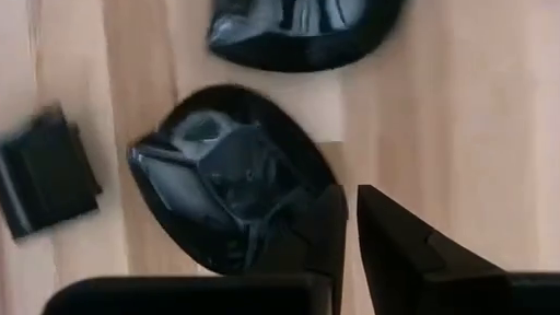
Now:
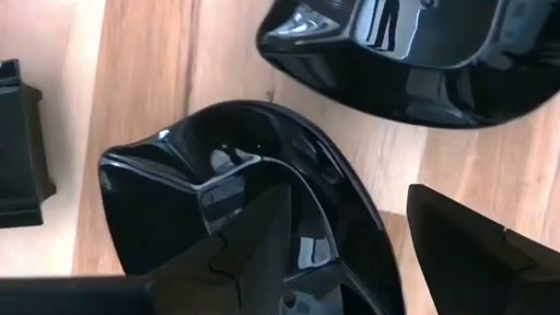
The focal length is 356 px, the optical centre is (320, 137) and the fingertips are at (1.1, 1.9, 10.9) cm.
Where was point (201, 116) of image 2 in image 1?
[186, 104]
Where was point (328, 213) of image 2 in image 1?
[289, 157]
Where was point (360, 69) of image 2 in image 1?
[281, 46]
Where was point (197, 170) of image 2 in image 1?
[192, 141]
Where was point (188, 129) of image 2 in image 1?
[180, 115]
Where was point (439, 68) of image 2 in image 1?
[327, 34]
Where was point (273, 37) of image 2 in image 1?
[218, 39]
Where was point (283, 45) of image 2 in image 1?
[226, 43]
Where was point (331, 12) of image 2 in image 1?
[250, 15]
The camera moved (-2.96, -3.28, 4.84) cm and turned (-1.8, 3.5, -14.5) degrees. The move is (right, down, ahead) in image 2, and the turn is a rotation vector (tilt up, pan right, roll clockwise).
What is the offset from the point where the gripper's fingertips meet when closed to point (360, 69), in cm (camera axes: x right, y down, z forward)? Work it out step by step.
Match in image 1: (281, 46)
Lens distortion: small
Corrected for the turn = (281, 46) rotated by (1.8, -3.5, 14.5) degrees = (285, 24)
Parallax in x = 285 - 360 = -75 px
Pixels from centre = 285 - 320 = -35 px
Depth = (focal length × move right - pixels from centre × move ahead) / parallax = (356 × (-2.96) - (-35) × 4.84) / (-75) = (-1053.76 - (-169.4)) / (-75) = -884.36 / (-75) = 11.8 cm
Right of the camera = (x - centre x) × depth / focal length = (360 - 320) × 11.8 / 356 = 1.3 cm
Down from the camera = (y - centre y) × depth / focal length = (69 - 137) × 11.8 / 356 = -2.3 cm
Offset = (right, down, depth) - fingertips = (1.3, -2.3, 11.8) - (1.1, 1.9, 10.9) = (0.2, -4.2, 0.9) cm
Between the fingers? no
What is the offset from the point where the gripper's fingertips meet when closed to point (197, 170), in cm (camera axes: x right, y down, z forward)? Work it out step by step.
Match in image 1: (192, 141)
Lens distortion: small
Corrected for the turn = (192, 141) rotated by (1.8, -3.5, 14.5) degrees = (171, 94)
Parallax in y = 94 - 170 = -76 px
Pixels from centre = 94 - 137 = -43 px
Depth = (focal length × move down - pixels from centre × move ahead) / parallax = (356 × (-3.28) - (-43) × 4.84) / (-76) = (-1167.68 - (-208.12)) / (-76) = -959.56 / (-76) = 12.6 cm
Right of the camera = (x - centre x) × depth / focal length = (197 - 320) × 12.6 / 356 = -4.4 cm
Down from the camera = (y - centre y) × depth / focal length = (170 - 137) × 12.6 / 356 = 1.2 cm
Offset = (right, down, depth) - fingertips = (-4.4, 1.2, 12.6) - (1.1, 1.9, 10.9) = (-5.5, -0.7, 1.7) cm
Between the fingers? no
